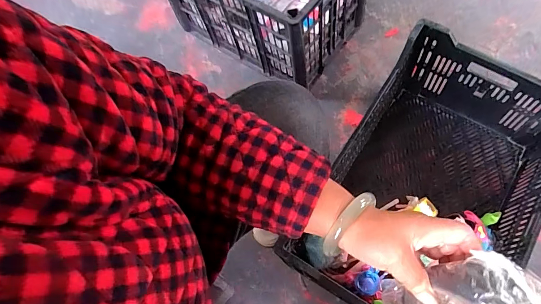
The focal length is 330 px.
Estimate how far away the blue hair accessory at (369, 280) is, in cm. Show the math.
Edges: (369, 267), (369, 296)
Physical span ≈ 5.6 cm
Span in the image = 296 - 267 = 29 px
Depth = focal length × physical span / span in the image = 330 × 5.6 / 29 = 63.7 cm
